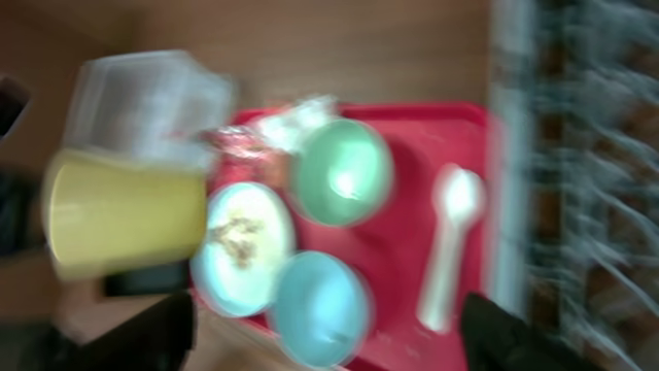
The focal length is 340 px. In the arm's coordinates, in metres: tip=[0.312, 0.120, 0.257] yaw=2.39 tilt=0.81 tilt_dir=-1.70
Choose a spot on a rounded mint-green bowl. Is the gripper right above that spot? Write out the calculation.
Rounded mint-green bowl: pixel (342, 169)
Where the gripper would land: (471, 269)
Gap right in the image ≈ -0.141 m
Gap up in the image ≈ 0.114 m
Image right, in the arm's axes = (cos(yaw), sin(yaw)) = (cos(2.39), sin(2.39)) = (-0.731, 0.683)
Image up, in the arm's axes = (-sin(yaw), cos(yaw)) = (-0.683, -0.731)
Move = gap right · image right + gap up · image up = -0.141 · (-0.731, 0.683) + 0.114 · (-0.683, -0.731) = (0.025, -0.180) m
Target = tip + move = (0.312, 0.120) + (0.025, -0.180) = (0.337, -0.060) m
Distance to move = √(0.025² + (-0.180)²) = 0.182 m
Lined up (within 0.02 m)? 0.182 ≥ 0.02, so no
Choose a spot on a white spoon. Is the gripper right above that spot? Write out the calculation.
White spoon: pixel (458, 192)
Where the gripper would land: (471, 269)
Gap right in the image ≈ -0.005 m
Gap up in the image ≈ 0.073 m
Image right, in the arm's axes = (cos(yaw), sin(yaw)) = (cos(2.39), sin(2.39)) = (-0.731, 0.683)
Image up, in the arm's axes = (-sin(yaw), cos(yaw)) = (-0.683, -0.731)
Move = gap right · image right + gap up · image up = -0.005 · (-0.731, 0.683) + 0.073 · (-0.683, -0.731) = (-0.046, -0.057) m
Target = tip + move = (0.312, 0.120) + (-0.046, -0.057) = (0.266, 0.063) m
Distance to move = √((-0.046)² + (-0.057)²) = 0.073 m
Lined up (within 0.02 m)? 0.073 ≥ 0.02, so no
